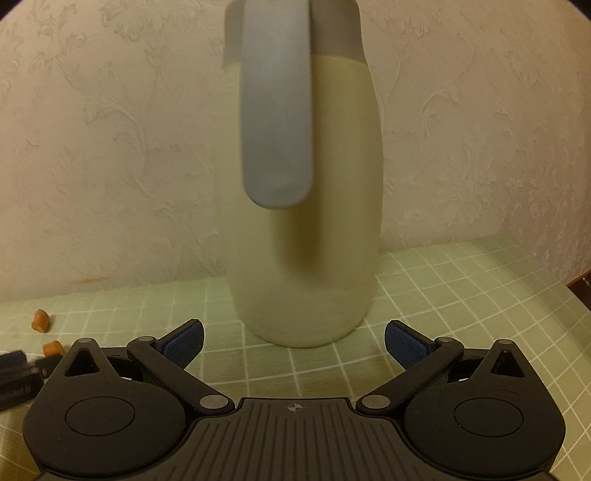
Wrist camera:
Input: Is the surface at (200, 175) out past 600 mm from the camera?
Output: No.
Input: What's the camera's distance to the surface at (428, 373)? Use a full sentence.
Output: From where the picture was taken, the surface at (428, 373) is about 67 mm away.
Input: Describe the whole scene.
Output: A tall cream jug with a grey handle and rim stands on a pale green surface with a grid of light lines. Behind it is a pale wall with a raised floral pattern, and a couple of small brown bits lie on the left. The black gripper with blue pads is at the bottom of the view.
Input: Depth estimate for the cream jug at (307, 259), please. Use a full sentence.
Output: The cream jug at (307, 259) lies at roughly 172 mm from the camera.
Input: Is the surface at (195, 143) more distant from the camera than 420 mm?
Output: No.
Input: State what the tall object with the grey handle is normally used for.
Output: It looks like a jug, which is normally used for holding and pouring drinks.
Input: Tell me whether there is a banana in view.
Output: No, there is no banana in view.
